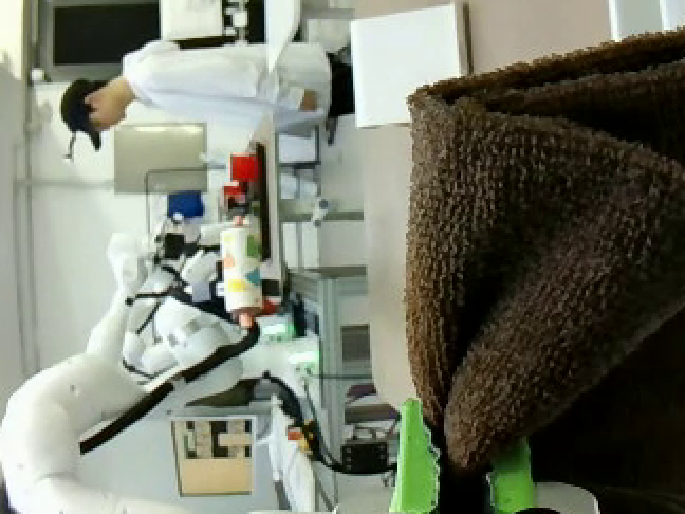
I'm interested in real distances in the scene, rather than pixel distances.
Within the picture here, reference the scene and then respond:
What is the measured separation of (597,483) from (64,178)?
17.497 ft

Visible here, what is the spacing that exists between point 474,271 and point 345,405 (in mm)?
2322

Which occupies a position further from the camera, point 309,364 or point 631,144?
point 309,364

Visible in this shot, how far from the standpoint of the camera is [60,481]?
93.1cm

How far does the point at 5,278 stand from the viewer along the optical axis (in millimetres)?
4879

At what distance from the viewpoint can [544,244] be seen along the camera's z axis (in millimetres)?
117

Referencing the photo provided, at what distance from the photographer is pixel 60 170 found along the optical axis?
5.06 meters

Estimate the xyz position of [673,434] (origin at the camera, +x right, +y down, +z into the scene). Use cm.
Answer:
(6.3, 3.4, 13.5)

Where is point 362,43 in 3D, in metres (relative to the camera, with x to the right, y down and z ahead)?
(0.020, -0.205, 0.725)

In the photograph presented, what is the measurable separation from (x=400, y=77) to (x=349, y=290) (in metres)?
1.87

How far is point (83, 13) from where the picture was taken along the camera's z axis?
197.63 inches

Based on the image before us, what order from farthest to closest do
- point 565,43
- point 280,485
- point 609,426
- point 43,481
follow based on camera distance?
point 280,485 → point 43,481 → point 565,43 → point 609,426

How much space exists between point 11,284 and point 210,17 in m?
2.27

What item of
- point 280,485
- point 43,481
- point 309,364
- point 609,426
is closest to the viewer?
point 609,426

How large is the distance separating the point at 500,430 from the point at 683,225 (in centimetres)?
4.4

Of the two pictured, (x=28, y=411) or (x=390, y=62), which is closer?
(x=390, y=62)

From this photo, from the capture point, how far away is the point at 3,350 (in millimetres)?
4702

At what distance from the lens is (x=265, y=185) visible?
2391 mm

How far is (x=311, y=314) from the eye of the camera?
2508mm

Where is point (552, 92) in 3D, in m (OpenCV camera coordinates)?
(0.033, -0.026, 0.116)

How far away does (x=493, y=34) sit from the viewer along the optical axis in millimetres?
623

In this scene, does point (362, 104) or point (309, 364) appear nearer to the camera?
point (362, 104)

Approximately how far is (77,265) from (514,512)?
209.87 inches
